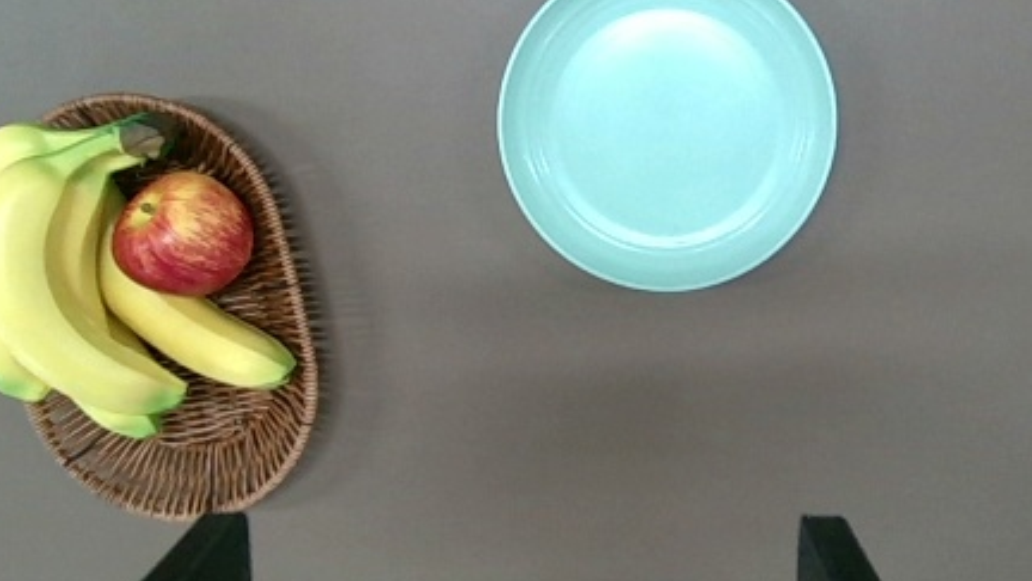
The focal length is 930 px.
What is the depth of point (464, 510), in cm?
61.2
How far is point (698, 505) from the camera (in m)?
0.593
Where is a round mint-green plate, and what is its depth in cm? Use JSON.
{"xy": [665, 101], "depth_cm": 55.5}
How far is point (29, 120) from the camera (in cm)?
61.0
